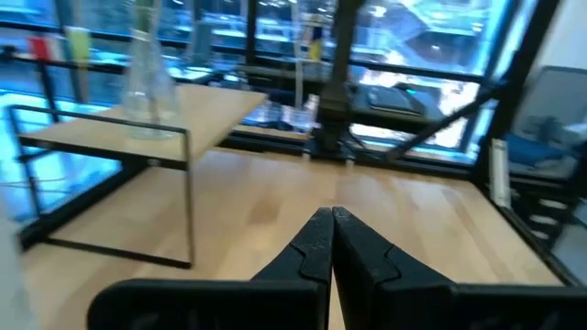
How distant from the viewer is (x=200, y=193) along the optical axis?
21.04 inches

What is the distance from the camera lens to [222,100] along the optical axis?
22.60 inches

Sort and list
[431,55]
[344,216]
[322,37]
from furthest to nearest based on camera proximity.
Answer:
1. [431,55]
2. [322,37]
3. [344,216]

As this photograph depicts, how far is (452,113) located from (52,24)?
3833mm

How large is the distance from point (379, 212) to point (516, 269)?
8.59 inches

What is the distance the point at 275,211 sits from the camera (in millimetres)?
511

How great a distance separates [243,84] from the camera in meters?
1.123

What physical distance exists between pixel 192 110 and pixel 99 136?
170 mm

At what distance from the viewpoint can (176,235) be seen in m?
0.426

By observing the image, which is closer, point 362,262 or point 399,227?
point 362,262

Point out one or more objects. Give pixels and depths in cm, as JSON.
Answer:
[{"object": "shelf board", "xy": [204, 114], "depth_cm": 47.7}]

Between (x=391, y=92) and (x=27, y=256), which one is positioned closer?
(x=27, y=256)

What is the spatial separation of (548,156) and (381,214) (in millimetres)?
2510

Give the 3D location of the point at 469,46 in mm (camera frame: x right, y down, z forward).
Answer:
(1755, -1237, 2984)

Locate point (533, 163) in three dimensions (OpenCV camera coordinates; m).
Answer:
(1.790, -0.034, 2.215)

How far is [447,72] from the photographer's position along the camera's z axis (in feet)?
10.024

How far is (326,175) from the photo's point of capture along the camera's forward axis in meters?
0.664

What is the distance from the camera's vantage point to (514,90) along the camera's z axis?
61.3 cm
